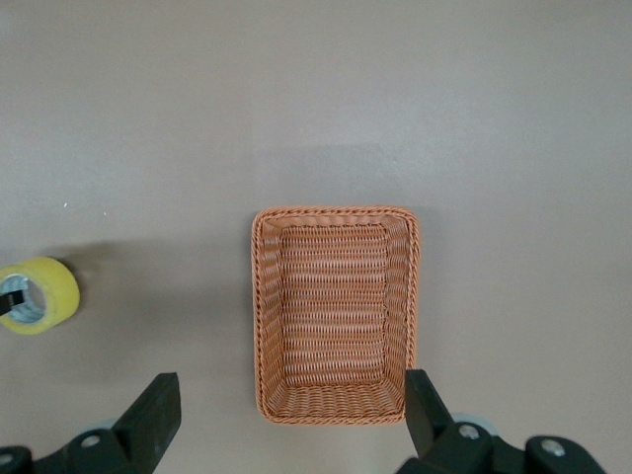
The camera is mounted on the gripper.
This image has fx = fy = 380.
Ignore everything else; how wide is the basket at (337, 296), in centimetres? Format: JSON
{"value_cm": 23.9}
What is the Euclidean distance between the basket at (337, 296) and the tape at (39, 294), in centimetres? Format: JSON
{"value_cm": 46.5}
